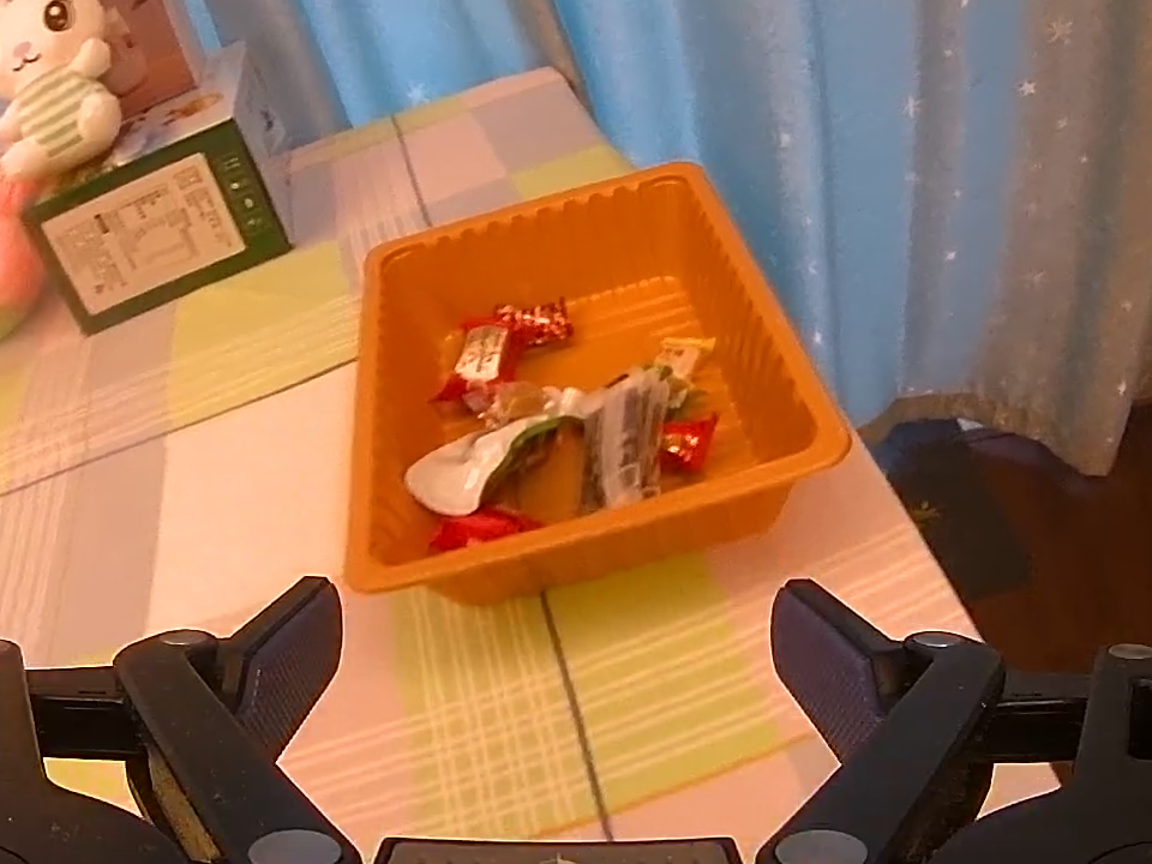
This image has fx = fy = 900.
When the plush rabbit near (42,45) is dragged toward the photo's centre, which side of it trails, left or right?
left

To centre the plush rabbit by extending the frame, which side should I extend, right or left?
left

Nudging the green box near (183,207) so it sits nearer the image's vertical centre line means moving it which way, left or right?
right

